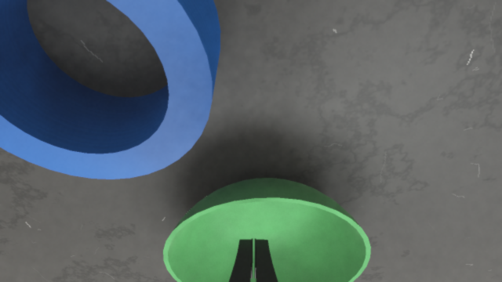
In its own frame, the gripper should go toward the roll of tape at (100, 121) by 3 inches left and 2 inches up.
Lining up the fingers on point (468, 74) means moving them 5 inches right and 3 inches up.
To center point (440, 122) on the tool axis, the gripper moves 4 inches right and 2 inches up.
